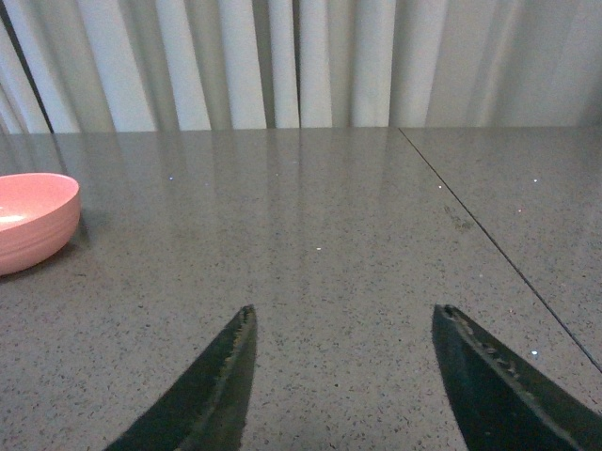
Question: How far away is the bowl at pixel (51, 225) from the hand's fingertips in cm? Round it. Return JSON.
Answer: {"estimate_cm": 30}

